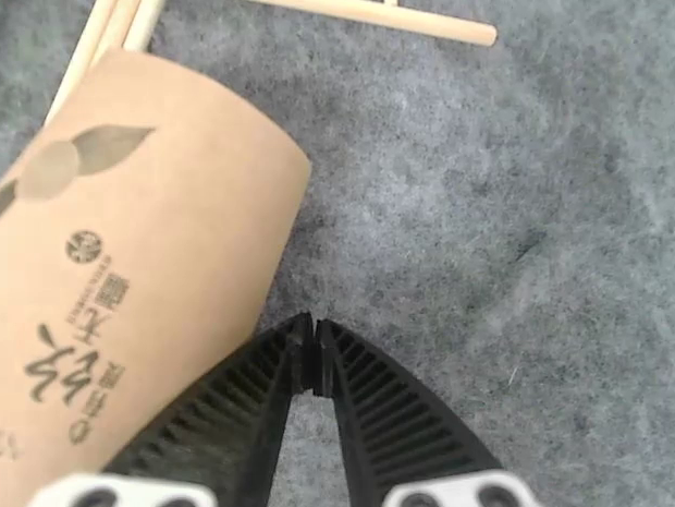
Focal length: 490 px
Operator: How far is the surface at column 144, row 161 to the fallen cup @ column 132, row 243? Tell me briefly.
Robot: That's roughly 0.6 inches.
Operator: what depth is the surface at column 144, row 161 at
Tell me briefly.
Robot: Somewhere near 3.6 inches.
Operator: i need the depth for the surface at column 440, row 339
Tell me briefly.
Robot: I'd say 5.9 inches.
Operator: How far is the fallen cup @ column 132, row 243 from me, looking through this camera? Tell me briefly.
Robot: I'd say 3.6 inches.
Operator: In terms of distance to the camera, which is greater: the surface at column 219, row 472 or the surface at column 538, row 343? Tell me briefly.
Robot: The surface at column 538, row 343 is further away.
